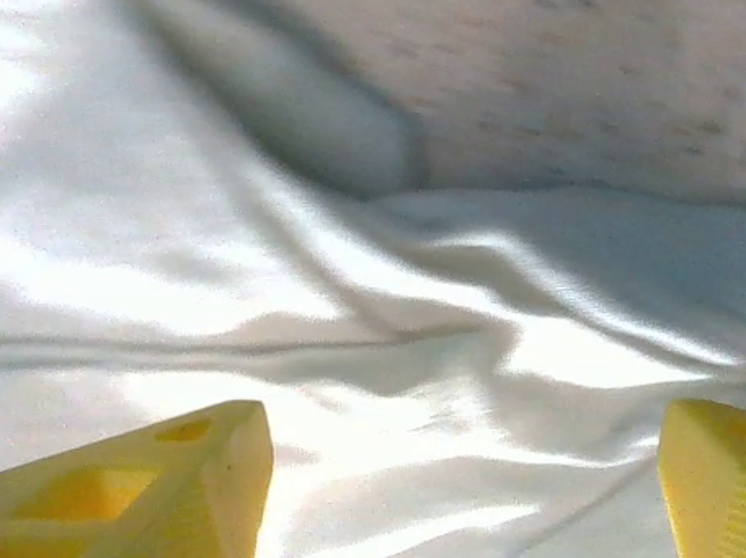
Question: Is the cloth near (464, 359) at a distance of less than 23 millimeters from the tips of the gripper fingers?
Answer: No.

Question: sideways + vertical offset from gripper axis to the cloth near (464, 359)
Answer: 1 millimeter right and 28 millimeters down.

